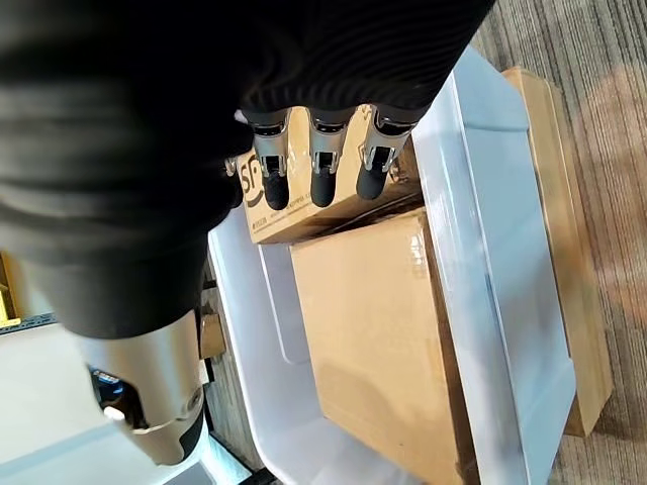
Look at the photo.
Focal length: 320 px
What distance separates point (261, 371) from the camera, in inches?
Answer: I'd estimate 19.4 in.
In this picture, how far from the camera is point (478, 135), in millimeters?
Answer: The camera is 284 mm from point (478, 135).
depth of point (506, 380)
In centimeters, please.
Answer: That's 19.8 cm.
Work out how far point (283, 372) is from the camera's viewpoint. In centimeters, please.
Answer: Approximately 50.7 cm.
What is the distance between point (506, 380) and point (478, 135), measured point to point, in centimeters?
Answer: Straight line: 20.5 cm.
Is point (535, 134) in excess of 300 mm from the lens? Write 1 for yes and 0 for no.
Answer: 1
